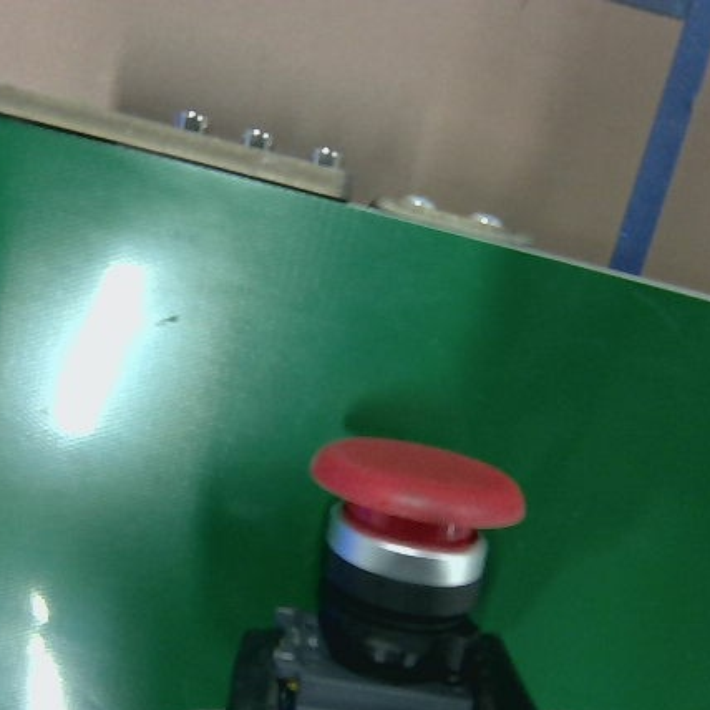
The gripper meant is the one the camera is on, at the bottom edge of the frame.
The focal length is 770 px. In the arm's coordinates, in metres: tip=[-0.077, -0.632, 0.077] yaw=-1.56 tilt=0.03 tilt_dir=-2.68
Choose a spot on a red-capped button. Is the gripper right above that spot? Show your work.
Red-capped button: pixel (445, 493)
Going straight down, the gripper lands at: (382, 677)
Gap right in the picture ~ 0.009 m
Gap up in the picture ~ 0.044 m
Picture right, in the arm's axes = (cos(yaw), sin(yaw)) = (cos(-1.56), sin(-1.56)) = (0.011, -1.000)
Picture up, in the arm's axes = (-sin(yaw), cos(yaw)) = (1.000, 0.011)
Move = gap right * picture right + gap up * picture up = 0.009 * (0.011, -1.000) + 0.044 * (1.000, 0.011) = (0.044, -0.009) m
Target = tip + move = (-0.077, -0.632) + (0.044, -0.009) = (-0.033, -0.641) m
Distance to move = sqrt(0.044**2 + (-0.009)**2) = 0.045 m
Lined up (within 0.02 m)? 0.045 >= 0.02, so no
